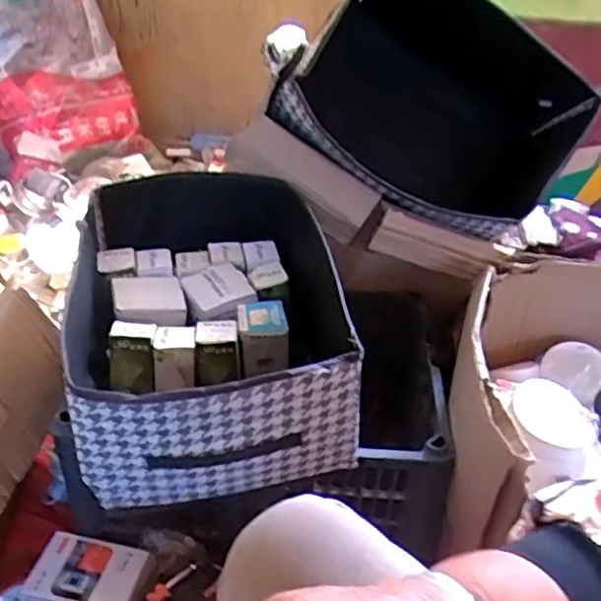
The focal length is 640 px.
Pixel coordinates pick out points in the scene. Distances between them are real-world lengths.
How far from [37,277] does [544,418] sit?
1.032m

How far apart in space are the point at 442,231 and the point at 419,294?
11.2cm

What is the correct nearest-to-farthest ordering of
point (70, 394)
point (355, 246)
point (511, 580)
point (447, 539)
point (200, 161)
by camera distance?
point (511, 580), point (70, 394), point (447, 539), point (355, 246), point (200, 161)

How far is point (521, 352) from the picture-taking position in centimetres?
101.6

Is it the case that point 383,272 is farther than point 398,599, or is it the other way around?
point 383,272

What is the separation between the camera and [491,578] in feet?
0.853

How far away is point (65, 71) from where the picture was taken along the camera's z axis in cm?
186.2

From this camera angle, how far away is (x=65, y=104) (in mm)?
1846

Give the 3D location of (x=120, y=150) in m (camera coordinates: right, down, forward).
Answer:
(-0.562, -0.469, 2.007)

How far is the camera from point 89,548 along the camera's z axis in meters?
0.860

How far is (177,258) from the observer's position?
0.992m

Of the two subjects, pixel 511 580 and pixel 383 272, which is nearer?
pixel 511 580

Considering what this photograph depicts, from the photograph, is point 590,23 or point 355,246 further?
point 590,23

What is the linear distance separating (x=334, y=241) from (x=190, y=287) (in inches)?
9.13

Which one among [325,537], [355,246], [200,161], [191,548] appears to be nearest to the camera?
[325,537]

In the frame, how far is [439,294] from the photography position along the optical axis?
39.78 inches

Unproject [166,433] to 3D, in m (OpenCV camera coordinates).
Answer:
(-0.128, 0.127, 0.614)

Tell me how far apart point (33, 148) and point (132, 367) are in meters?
1.125

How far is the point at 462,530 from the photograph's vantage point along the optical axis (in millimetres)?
744

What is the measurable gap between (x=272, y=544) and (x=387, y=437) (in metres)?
0.622

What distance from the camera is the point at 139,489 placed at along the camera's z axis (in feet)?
2.212

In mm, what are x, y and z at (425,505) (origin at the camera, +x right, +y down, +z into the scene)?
(158, 261, 815)

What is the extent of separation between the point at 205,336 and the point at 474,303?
356 mm
